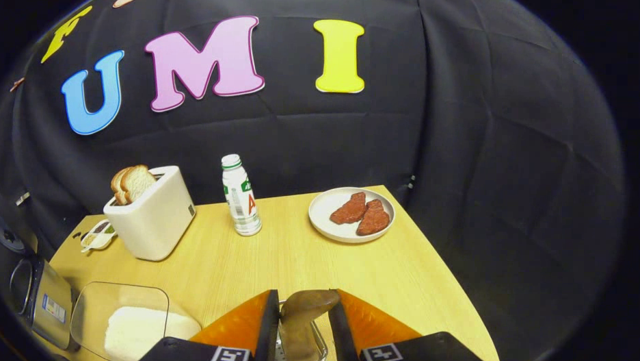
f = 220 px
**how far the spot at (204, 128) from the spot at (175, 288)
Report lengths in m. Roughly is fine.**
Straight line: 0.51 metres.

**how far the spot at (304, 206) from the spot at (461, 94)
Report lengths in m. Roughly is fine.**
Straight line: 0.69 metres.

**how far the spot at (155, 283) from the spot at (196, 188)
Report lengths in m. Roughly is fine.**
Straight line: 0.42 metres.

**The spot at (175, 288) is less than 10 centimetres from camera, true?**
No.

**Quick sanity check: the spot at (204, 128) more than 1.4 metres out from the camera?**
No.

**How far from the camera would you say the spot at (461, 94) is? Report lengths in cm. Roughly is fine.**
60 centimetres or so.

